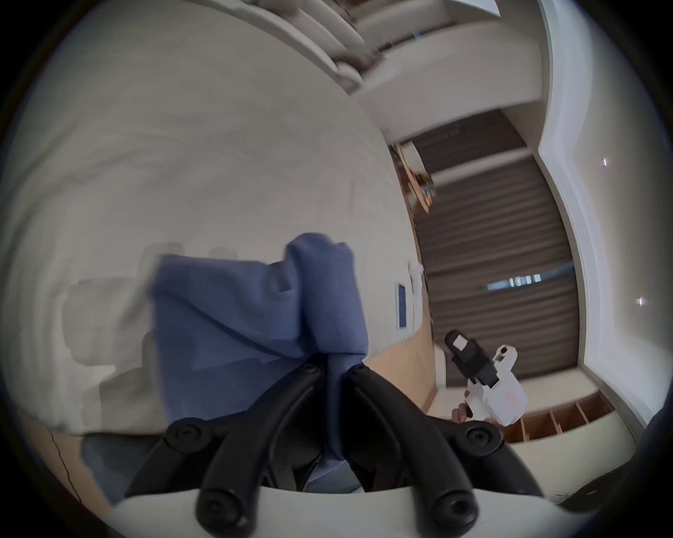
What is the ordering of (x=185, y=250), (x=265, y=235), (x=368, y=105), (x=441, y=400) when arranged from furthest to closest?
(x=441, y=400), (x=368, y=105), (x=265, y=235), (x=185, y=250)

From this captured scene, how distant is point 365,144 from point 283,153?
19.89 inches

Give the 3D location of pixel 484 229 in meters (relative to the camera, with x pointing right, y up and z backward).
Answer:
(2.149, 0.593, -2.342)

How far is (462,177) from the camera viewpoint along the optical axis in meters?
2.587

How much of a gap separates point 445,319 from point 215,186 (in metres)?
3.062

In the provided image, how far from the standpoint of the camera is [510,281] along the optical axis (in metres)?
2.042

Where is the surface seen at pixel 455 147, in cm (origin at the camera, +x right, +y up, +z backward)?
(204.6, 209.9, -260.2)

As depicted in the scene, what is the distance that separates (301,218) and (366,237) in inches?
8.76

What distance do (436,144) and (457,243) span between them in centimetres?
187.9

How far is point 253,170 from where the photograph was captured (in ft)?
0.865

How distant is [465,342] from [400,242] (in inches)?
18.66

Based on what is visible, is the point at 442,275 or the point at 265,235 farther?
the point at 442,275

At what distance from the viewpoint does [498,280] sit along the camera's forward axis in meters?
2.153

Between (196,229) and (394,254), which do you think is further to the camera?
(394,254)

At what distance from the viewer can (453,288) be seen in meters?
2.569

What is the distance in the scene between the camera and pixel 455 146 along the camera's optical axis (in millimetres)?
2604

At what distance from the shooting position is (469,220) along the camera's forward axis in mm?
2503

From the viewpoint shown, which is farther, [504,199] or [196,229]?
[504,199]

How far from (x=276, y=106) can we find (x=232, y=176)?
244mm

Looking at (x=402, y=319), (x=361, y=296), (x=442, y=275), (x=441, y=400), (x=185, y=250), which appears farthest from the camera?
(x=442, y=275)

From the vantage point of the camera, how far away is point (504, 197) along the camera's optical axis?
7.024ft

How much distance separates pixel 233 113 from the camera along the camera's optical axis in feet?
0.784

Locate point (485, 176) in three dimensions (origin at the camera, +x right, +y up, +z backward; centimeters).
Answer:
(233.6, 147.4, -233.3)
